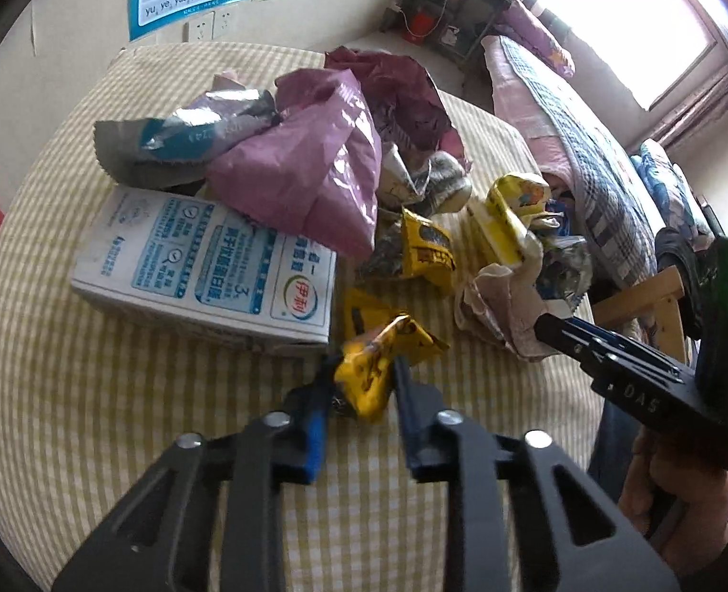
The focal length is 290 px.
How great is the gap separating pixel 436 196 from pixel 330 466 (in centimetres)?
15.5

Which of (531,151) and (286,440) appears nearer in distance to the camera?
(286,440)

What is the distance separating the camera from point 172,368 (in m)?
0.110

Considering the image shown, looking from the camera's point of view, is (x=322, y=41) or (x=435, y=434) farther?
(x=322, y=41)

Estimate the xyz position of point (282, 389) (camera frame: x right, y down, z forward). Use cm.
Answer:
(-3.7, 4.3, 12.6)

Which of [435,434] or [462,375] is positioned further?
[462,375]

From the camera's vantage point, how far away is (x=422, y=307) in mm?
168

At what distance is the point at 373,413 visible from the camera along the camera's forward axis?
3.94 inches

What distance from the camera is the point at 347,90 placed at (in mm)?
109

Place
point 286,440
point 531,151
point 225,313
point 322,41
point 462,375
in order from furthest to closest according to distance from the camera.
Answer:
1. point 322,41
2. point 531,151
3. point 462,375
4. point 225,313
5. point 286,440

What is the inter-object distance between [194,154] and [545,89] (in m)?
0.794

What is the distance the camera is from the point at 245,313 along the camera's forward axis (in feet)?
0.314

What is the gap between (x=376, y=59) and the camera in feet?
0.491

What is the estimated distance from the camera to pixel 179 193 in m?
0.102

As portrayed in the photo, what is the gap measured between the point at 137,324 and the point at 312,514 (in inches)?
4.75

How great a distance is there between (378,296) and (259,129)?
104mm

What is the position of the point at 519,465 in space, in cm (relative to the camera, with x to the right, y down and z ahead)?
(4.2, 4.7, 6.2)

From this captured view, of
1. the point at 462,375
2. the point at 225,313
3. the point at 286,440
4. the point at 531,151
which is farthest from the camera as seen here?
the point at 531,151

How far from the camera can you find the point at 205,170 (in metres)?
0.098

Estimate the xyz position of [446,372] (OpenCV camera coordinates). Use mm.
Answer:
(47, 44, 159)

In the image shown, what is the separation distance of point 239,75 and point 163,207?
0.190 metres

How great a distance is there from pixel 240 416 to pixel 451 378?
114mm

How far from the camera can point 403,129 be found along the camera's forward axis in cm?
18.0
